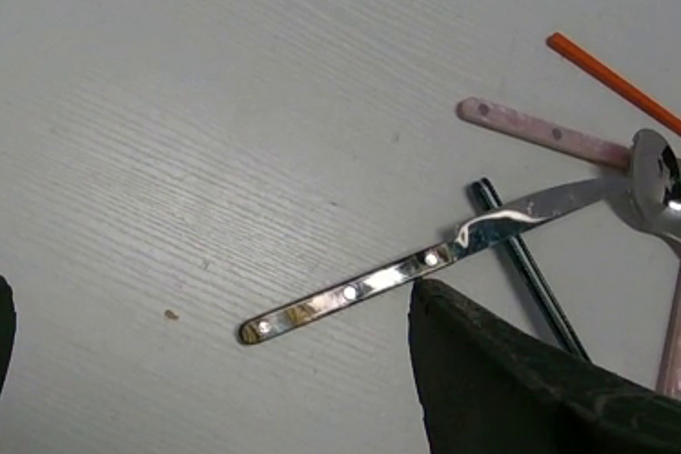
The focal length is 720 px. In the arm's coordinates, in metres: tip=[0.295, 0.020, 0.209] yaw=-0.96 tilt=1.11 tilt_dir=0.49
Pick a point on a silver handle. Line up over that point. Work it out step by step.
Silver handle: pixel (396, 283)
Spot straight below the gripper: (125, 329)
Gap right in the picture ~ 0.136 m
Gap up in the picture ~ 0.025 m
Picture right, in the arm's axes = (cos(yaw), sin(yaw)) = (cos(-0.96), sin(-0.96)) = (0.574, -0.819)
Picture up, in the arm's axes = (-sin(yaw), cos(yaw)) = (0.819, 0.574)
Move = gap right * picture right + gap up * picture up = 0.136 * (0.574, -0.819) + 0.025 * (0.819, 0.574) = (0.099, -0.097) m
Goal = tip + move = (0.295, 0.020) + (0.099, -0.097) = (0.394, -0.077) m
Distance to move = sqrt(0.099**2 + (-0.097)**2) = 0.139 m
Lined up before moving (within 0.02 m)? 0.139 >= 0.02, so no
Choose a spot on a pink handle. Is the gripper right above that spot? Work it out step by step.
Pink handle: pixel (539, 134)
Spot straight below the gripper: (125, 329)
Gap right in the picture ~ 0.225 m
Gap up in the picture ~ 0.110 m
Picture right, in the arm's axes = (cos(yaw), sin(yaw)) = (cos(-0.96), sin(-0.96)) = (0.574, -0.819)
Picture up, in the arm's axes = (-sin(yaw), cos(yaw)) = (0.819, 0.574)
Move = gap right * picture right + gap up * picture up = 0.225 * (0.574, -0.819) + 0.110 * (0.819, 0.574) = (0.219, -0.121) m
Goal = tip + move = (0.295, 0.020) + (0.219, -0.121) = (0.514, -0.101) m
Distance to move = sqrt(0.219**2 + (-0.121)**2) = 0.250 m
Lined up (within 0.02 m)? 0.250 >= 0.02, so no
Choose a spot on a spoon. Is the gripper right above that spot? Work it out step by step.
Spoon: pixel (658, 172)
Spot straight below the gripper: (125, 329)
Gap right in the picture ~ 0.281 m
Gap up in the picture ~ 0.086 m
Picture right, in the arm's axes = (cos(yaw), sin(yaw)) = (cos(-0.96), sin(-0.96)) = (0.574, -0.819)
Picture up, in the arm's axes = (-sin(yaw), cos(yaw)) = (0.819, 0.574)
Move = gap right * picture right + gap up * picture up = 0.281 * (0.574, -0.819) + 0.086 * (0.819, 0.574) = (0.232, -0.181) m
Goal = tip + move = (0.295, 0.020) + (0.232, -0.181) = (0.527, -0.161) m
Distance to move = sqrt(0.232**2 + (-0.181)**2) = 0.294 m
Lined up (within 0.02 m)? 0.294 >= 0.02, so no
